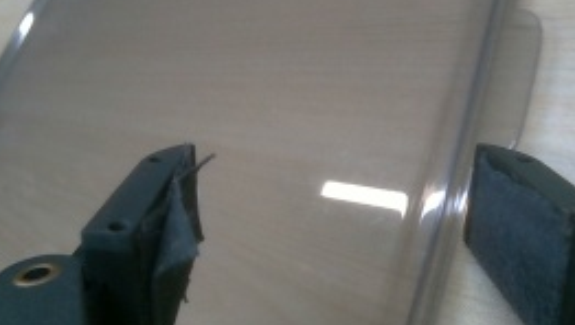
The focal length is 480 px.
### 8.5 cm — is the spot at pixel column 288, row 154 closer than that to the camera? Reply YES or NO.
NO.

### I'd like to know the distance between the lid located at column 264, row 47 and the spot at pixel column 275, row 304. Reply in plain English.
Somewhere around 9.8 cm.

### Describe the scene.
A large, clear plastic item, like a lid or shallow tray, fills most of the view and reflects a bright patch of light. Two dark gripper fingers with worn, fabric-like padding reach in from the lower left and the right.

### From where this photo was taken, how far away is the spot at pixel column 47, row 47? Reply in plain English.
Close to 29.3 cm.

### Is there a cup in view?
No, there is no cup in view.

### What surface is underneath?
It is a pale surface with a faint wood-like grain.

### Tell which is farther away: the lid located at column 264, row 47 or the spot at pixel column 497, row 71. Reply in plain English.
Farther: the lid located at column 264, row 47

